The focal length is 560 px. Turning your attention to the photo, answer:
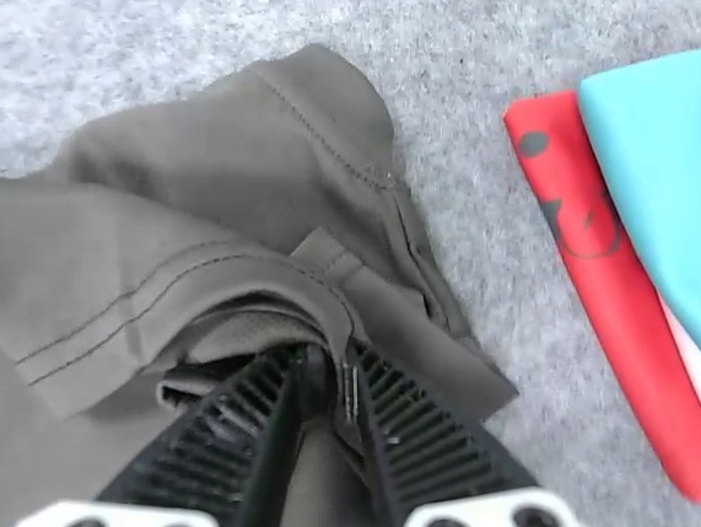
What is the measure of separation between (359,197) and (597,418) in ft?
0.380

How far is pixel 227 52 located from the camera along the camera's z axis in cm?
19.7

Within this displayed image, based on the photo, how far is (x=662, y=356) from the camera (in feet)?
0.624

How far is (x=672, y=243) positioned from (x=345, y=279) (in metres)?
0.098

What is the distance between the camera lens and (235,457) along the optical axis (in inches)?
3.54

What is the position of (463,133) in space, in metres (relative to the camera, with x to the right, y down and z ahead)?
(0.042, -0.049, 0.208)

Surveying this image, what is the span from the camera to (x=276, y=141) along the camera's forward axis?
17.3cm

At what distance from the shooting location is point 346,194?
17.6 centimetres

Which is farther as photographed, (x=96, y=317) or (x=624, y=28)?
(x=624, y=28)

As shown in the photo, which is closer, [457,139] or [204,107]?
[204,107]

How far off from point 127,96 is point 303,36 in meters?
0.066

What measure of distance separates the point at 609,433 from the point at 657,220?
0.258 feet

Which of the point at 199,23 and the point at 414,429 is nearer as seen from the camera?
the point at 414,429

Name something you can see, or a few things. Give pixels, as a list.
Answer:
- olive shirt (205, 232)

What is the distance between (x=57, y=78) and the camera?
185 millimetres

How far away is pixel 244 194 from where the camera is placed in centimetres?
17.0

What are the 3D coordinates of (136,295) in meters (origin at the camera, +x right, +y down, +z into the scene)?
(-0.052, 0.008, 0.136)

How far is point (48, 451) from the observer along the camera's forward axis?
15.6 cm
